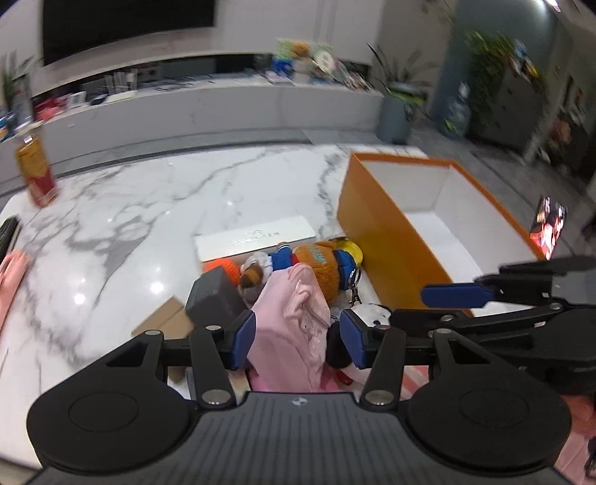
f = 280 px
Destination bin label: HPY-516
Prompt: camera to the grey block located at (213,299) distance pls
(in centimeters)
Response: approx. 20.6 centimetres

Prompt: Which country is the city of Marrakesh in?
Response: Morocco

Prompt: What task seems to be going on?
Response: Picking up items from a pile, perhaps to box them

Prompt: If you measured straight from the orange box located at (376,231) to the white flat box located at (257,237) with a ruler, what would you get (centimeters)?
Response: approx. 15.4 centimetres

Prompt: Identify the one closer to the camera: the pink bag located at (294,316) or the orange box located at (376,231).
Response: the pink bag

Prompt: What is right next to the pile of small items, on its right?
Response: An open orange and white box

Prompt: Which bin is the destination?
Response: The destination is bin HPY-516.

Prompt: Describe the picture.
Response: A black robot gripper reaches over a white marble-patterned table holding a pile of small toys, a pink cloth item and an open orange box, with a TV and plants in the background.

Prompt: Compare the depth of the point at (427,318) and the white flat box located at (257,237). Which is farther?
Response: the white flat box located at (257,237)

